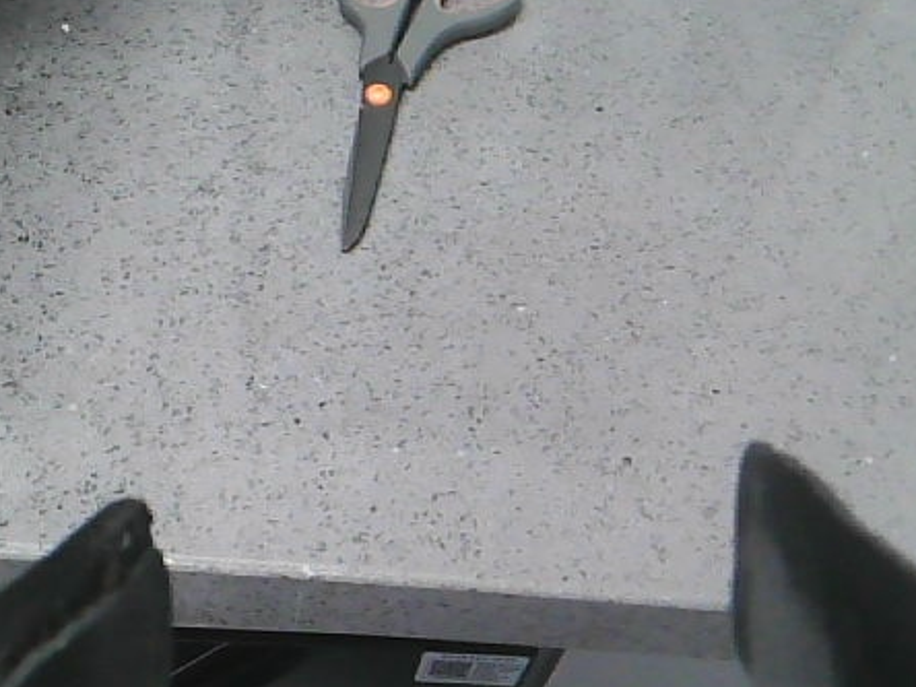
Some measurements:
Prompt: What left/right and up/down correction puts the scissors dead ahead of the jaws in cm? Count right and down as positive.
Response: [-1.8, -2.2]

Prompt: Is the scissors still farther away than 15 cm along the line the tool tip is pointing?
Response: yes

